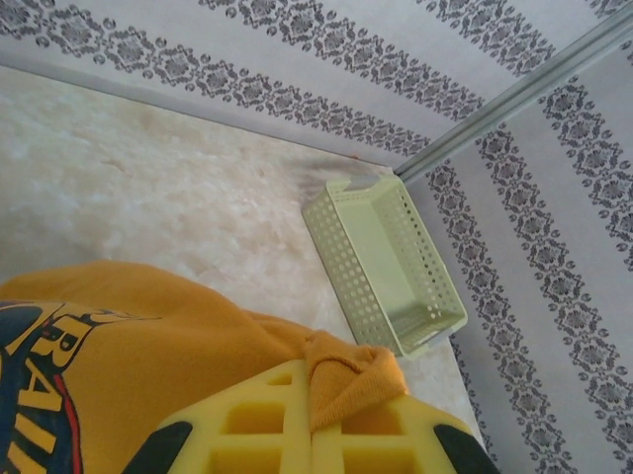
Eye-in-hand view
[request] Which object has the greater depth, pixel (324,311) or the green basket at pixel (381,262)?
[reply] The green basket at pixel (381,262) is the more distant one.
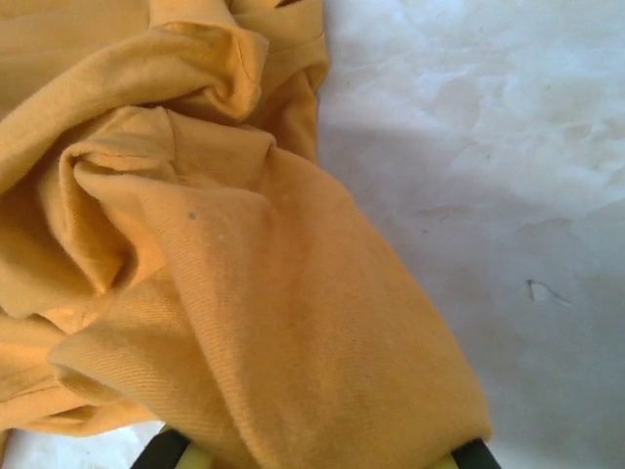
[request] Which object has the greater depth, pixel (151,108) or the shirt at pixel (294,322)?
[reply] Pixel (151,108) is the more distant one.
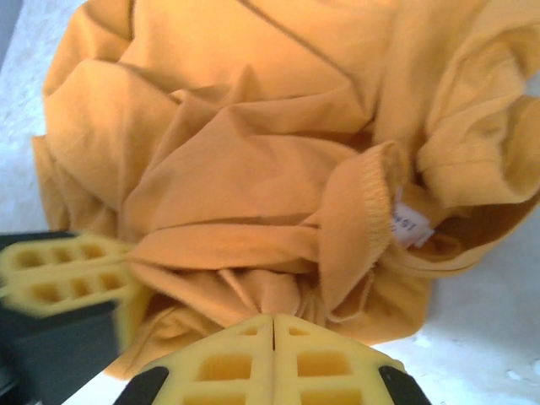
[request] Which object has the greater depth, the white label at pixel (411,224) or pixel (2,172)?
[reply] Pixel (2,172) is the more distant one.
